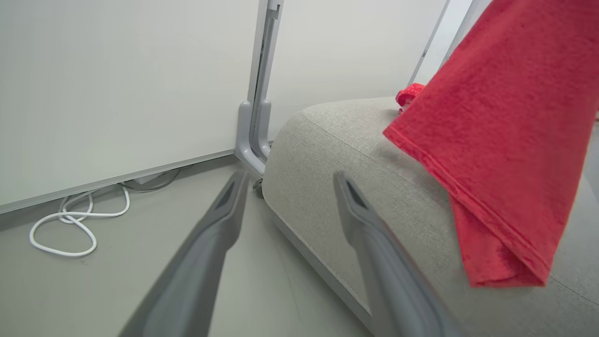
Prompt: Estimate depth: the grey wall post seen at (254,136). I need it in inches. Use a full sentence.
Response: Looking through the camera, the grey wall post seen at (254,136) is about 30.5 in away.

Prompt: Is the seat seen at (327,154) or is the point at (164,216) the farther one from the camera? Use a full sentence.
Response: Given the seat seen at (327,154) and the point at (164,216), the farther one from the lens is the point at (164,216).

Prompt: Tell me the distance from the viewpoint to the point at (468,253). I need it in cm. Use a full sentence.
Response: In camera coordinates, the point at (468,253) has a depth of 24.6 cm.

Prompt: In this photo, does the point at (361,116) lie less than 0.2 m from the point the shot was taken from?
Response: no

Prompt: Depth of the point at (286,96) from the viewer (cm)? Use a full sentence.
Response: The point at (286,96) appears at a camera distance of 77.8 cm.

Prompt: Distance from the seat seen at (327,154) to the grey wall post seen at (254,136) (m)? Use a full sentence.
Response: The real-world distance between the grey wall post seen at (254,136) and the seat seen at (327,154) is approximately 0.446 m.

